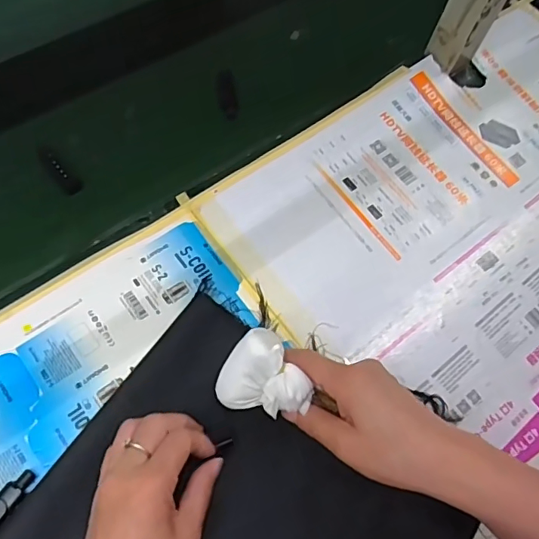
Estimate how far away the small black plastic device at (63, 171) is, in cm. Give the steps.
Edge pixels: (38, 149), (79, 191)
Real span ≈ 5.4 cm
Span in the image = √((79 − 38)² + (191 − 149)²) = 59 px
Focal length ≈ 510 px
Distance from the camera = focal length × real span ÷ span in the image = 510 × 5.4 ÷ 59 = 46.7 cm
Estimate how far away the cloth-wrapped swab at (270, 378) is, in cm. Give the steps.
Edge pixels: (215, 385), (313, 385)
Real span ≈ 6.7 cm
Span in the image = 313 − 215 = 98 px
Distance from the camera = focal length × real span ÷ span in the image = 510 × 6.7 ÷ 98 = 34.9 cm
